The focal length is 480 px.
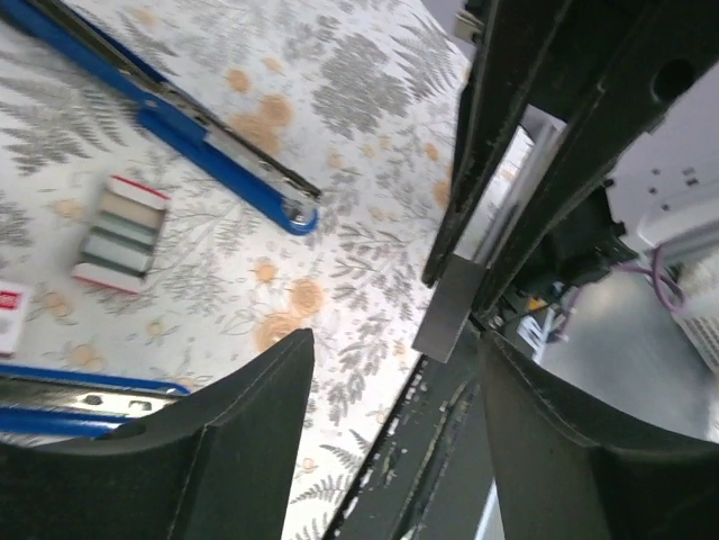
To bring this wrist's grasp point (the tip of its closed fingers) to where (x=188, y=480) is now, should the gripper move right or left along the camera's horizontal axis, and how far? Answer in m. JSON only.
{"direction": "left", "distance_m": 0.034}

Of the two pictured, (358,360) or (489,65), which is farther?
(358,360)

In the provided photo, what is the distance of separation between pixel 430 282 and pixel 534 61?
68mm

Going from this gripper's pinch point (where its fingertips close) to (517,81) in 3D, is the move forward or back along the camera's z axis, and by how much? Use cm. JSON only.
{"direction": "back", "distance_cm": 3.2}

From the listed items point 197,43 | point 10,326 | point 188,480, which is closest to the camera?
point 188,480

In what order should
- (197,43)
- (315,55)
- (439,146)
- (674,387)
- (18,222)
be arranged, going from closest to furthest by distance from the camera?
(18,222) → (197,43) → (315,55) → (439,146) → (674,387)

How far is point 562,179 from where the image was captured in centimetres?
12.1

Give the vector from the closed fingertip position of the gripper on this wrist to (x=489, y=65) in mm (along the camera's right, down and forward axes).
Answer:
(21, -71, -31)

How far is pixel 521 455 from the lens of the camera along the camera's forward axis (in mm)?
93

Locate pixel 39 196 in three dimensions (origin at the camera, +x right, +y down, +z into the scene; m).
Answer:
(-0.195, -0.045, 0.314)

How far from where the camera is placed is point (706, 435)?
2.282 feet

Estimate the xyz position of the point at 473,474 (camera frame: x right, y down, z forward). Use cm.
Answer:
(10.2, 18.1, 41.9)

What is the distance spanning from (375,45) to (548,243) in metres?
0.296

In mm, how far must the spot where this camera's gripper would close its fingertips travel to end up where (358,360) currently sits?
257

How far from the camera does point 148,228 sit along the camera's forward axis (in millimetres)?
337

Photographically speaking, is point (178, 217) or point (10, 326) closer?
point (10, 326)

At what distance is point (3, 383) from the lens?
0.252 metres

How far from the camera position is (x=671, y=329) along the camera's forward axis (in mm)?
742

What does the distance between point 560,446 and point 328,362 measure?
322mm

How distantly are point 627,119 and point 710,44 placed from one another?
0.021m

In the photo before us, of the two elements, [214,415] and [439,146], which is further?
[439,146]

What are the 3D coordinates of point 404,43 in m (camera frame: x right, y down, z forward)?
(0.056, -0.274, 0.584)

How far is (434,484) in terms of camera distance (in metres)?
0.395

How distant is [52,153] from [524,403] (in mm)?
342

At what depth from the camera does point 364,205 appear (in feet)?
1.510

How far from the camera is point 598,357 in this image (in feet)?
1.954

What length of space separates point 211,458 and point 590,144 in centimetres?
10.8
